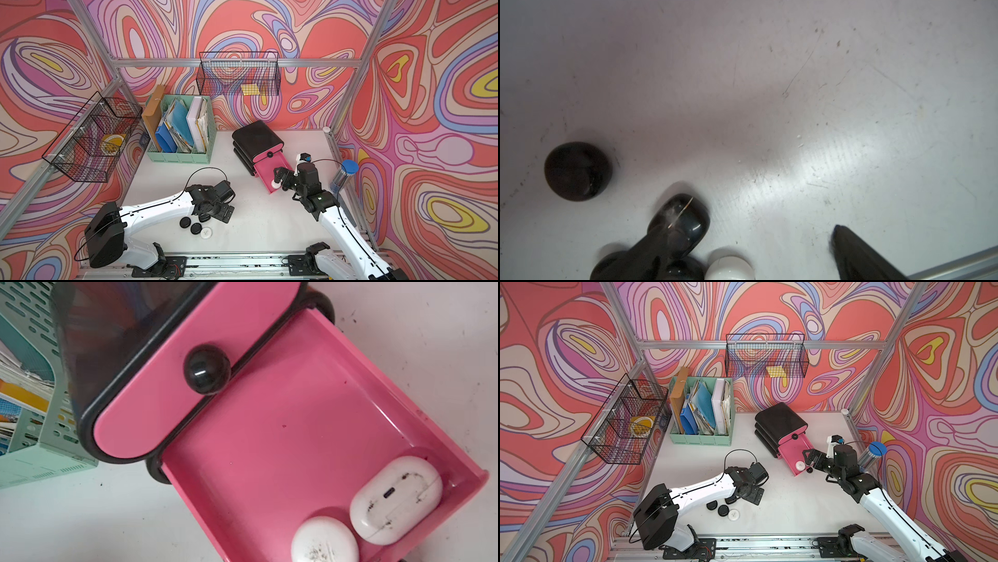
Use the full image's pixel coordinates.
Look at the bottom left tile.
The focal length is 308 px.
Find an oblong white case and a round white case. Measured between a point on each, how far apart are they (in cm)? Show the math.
Oblong white case: pixel (394, 498), depth ~ 21.1 cm
Round white case: pixel (323, 552), depth ~ 22.3 cm
Difference across the image ~ 6.0 cm
Depth difference = 22.3 - 21.1 = 1.2 cm
Straight-line distance = sqrt(difference across the image**2 + depth difference**2) = sqrt(6.0**2 + 1.2**2) = 6.1 cm
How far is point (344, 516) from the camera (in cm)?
24.0
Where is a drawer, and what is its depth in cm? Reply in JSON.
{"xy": [262, 428], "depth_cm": 27.0}
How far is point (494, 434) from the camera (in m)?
0.245
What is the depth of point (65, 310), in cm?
26.2
